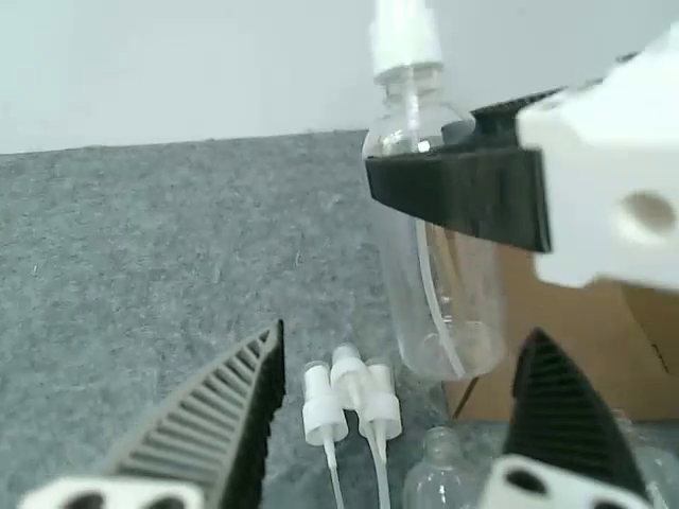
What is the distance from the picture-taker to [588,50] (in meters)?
0.498

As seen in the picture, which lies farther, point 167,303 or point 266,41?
point 266,41

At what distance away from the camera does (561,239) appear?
84 mm

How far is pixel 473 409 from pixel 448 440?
0.024m

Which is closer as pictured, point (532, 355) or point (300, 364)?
point (532, 355)

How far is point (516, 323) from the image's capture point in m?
0.300

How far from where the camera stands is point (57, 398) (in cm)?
26.1

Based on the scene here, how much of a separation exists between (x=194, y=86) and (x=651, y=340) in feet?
1.393

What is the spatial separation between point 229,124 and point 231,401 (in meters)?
0.442

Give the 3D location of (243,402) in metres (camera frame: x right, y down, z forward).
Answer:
(-0.019, 0.028, 0.095)

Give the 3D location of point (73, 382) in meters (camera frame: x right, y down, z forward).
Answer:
(-0.148, 0.069, 0.268)

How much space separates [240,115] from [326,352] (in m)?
0.303

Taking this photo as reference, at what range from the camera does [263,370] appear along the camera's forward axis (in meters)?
0.106

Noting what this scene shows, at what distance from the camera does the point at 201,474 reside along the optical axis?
0.078 m

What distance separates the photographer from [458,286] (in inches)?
6.20

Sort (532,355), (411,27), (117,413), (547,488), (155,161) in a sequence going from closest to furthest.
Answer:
(547,488) → (532,355) → (411,27) → (117,413) → (155,161)

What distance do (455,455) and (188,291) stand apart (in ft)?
0.616

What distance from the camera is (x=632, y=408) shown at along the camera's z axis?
26.1cm

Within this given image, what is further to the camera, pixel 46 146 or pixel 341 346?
pixel 46 146

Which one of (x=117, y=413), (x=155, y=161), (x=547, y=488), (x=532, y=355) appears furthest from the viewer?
(x=155, y=161)

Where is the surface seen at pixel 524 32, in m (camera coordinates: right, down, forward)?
(0.186, -0.226, 0.480)

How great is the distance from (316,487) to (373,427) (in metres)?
0.039

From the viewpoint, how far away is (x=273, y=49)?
445 mm
